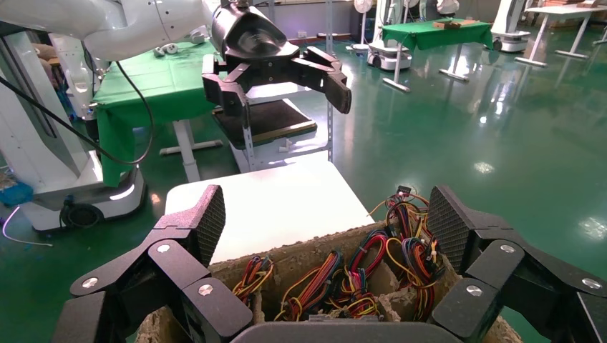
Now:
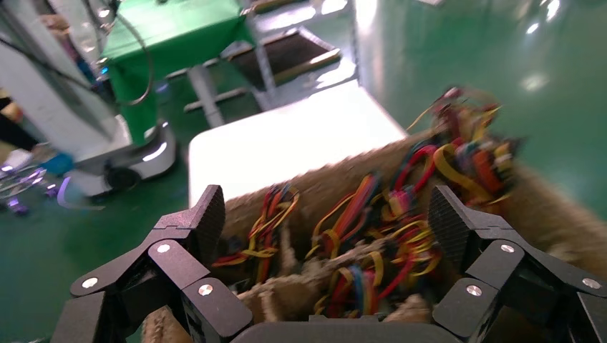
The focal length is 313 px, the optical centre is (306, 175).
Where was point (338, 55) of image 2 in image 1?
[315, 125]
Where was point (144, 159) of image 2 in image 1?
[110, 199]
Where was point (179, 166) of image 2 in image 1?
[145, 209]
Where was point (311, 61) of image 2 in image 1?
[290, 127]
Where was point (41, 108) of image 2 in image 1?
[12, 136]
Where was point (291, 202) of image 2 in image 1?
[268, 271]
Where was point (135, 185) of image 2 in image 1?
[94, 224]
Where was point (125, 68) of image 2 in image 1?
[113, 113]
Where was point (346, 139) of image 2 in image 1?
[315, 209]
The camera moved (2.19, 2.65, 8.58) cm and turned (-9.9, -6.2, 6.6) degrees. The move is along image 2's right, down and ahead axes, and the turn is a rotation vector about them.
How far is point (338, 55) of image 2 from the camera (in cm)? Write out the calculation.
Same point in image 1: (315, 125)
Lens distortion: small
With the camera's turn undone = (315, 125) rotated by (9.9, 6.2, -6.6) degrees = (341, 64)
Parallax in y = 64 - 55 = 9 px, too small to triangulate
Estimated depth ~ 173.9 cm
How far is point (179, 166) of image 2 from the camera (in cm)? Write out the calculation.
Same point in image 1: (145, 209)
Lens distortion: small
With the camera's turn undone = (145, 209) rotated by (9.9, 6.2, -6.6) degrees = (188, 170)
Parallax in x = 188 - 179 = 9 px, too small to triangulate
Estimated depth ~ 204.6 cm
